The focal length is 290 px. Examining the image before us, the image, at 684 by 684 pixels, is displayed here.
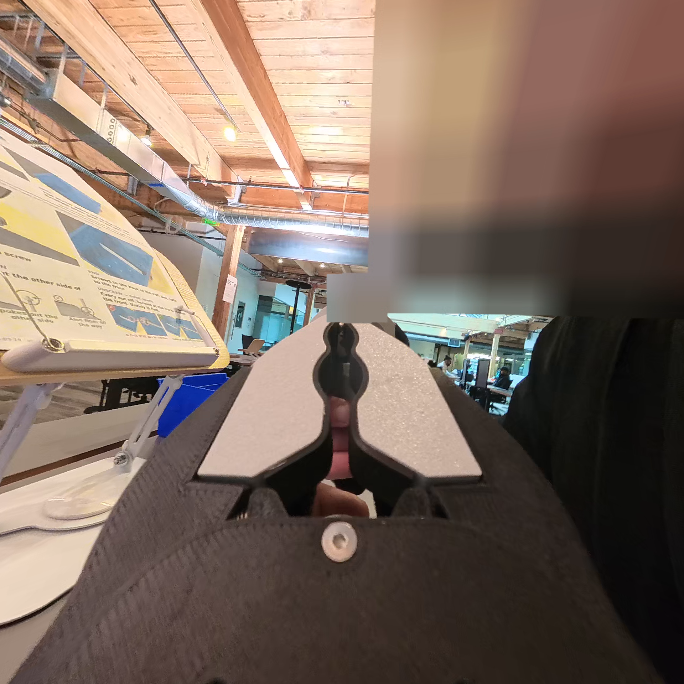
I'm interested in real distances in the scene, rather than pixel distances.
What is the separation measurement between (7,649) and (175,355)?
222 millimetres

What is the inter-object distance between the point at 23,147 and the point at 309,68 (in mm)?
3105

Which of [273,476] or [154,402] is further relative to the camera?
[154,402]

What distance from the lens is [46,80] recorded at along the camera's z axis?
2.348 metres

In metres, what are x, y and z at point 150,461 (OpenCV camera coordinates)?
(-0.044, 0.027, 0.065)

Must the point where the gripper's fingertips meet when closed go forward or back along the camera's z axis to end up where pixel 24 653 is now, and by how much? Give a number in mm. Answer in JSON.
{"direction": "forward", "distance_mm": 27}

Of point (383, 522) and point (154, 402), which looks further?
point (154, 402)

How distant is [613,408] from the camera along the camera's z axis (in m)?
0.245

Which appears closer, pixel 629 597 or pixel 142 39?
pixel 629 597

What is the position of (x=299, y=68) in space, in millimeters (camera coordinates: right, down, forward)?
(-387, -2484, 2610)

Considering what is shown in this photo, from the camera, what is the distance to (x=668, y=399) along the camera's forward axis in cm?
20.9

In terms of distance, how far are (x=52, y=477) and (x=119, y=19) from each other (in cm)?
387.5

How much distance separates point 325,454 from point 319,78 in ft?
11.825

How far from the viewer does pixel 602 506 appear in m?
0.236

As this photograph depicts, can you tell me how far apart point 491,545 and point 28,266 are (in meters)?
0.368

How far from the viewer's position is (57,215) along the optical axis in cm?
31.6

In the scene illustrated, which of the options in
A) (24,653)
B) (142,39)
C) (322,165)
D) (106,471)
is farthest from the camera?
(322,165)

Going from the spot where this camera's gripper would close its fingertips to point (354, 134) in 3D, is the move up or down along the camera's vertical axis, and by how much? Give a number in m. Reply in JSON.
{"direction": "up", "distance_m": 2.362}

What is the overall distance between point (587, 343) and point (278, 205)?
16.091ft

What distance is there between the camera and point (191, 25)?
237.9 centimetres

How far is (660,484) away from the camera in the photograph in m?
0.205

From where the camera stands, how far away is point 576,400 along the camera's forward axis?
0.937ft

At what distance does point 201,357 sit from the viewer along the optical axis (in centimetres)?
35.8

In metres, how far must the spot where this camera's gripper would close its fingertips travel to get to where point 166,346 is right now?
0.251

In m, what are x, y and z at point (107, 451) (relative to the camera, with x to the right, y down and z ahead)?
(-0.353, 0.165, 0.432)

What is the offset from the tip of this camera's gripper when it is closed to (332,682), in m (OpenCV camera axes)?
(-0.001, 0.053, -0.107)

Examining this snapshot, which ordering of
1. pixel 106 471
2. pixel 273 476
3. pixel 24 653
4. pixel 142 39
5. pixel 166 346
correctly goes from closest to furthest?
pixel 273 476, pixel 24 653, pixel 166 346, pixel 106 471, pixel 142 39
